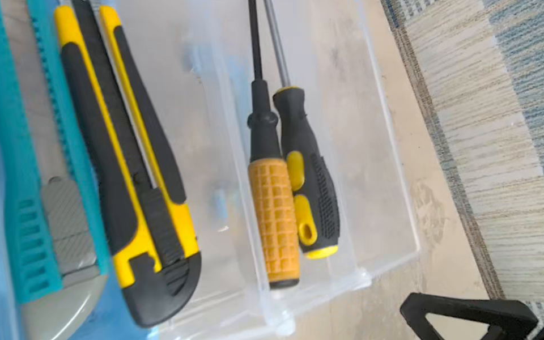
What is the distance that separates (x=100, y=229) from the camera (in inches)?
6.57

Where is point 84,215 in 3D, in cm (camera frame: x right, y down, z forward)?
(-7.8, 1.7, 16.2)

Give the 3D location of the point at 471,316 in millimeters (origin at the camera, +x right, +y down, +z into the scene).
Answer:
(120, 82, 224)

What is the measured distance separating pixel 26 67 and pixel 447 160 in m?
0.557

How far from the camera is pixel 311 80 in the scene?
22.2 cm

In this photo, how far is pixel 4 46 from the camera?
0.531 ft

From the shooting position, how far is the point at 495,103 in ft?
1.662

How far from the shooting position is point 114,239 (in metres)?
0.168

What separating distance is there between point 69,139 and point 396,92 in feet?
1.378

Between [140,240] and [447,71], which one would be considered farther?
[447,71]

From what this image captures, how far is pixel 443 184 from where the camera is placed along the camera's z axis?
521mm

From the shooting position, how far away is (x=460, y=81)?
53.2 centimetres

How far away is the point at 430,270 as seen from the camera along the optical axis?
0.458 m

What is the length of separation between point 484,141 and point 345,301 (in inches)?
12.91

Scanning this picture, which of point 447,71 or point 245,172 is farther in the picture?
point 447,71

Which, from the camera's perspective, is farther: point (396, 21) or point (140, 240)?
point (396, 21)

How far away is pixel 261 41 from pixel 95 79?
8.6cm

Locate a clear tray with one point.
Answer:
[379, 166]
